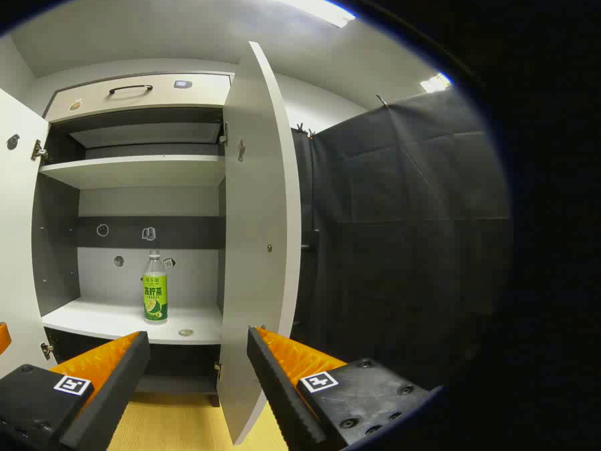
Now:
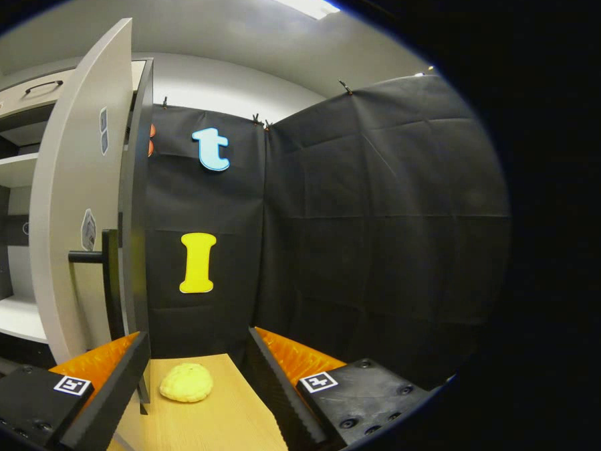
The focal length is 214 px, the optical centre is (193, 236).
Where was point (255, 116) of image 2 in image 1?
[300, 126]
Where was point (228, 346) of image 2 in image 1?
hidden
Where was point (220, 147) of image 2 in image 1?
hidden
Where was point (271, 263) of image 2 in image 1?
[320, 264]
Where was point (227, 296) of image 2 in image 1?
hidden
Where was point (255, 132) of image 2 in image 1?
[301, 140]
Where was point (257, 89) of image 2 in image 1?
[295, 97]
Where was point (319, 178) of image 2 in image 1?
[363, 186]
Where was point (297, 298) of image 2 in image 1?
[344, 295]
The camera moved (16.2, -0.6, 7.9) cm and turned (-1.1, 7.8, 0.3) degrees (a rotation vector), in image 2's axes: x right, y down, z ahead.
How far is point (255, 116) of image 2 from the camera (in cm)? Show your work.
Same point in image 1: (300, 126)
Lens distortion: too large to triangulate
Estimated depth ~ 126.3 cm
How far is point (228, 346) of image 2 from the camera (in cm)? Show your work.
Same point in image 1: hidden, so can't triangulate
Estimated depth ~ 115.0 cm
